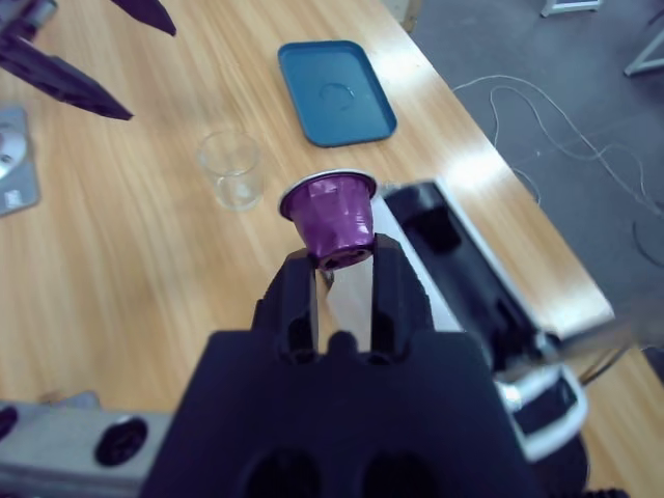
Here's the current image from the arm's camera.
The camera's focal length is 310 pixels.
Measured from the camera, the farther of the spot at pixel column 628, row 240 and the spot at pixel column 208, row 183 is the spot at pixel column 628, row 240.
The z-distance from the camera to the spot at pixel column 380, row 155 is 521 millimetres.
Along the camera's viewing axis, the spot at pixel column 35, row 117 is 440 millimetres out.
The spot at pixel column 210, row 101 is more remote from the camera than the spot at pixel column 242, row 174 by 66 millimetres.
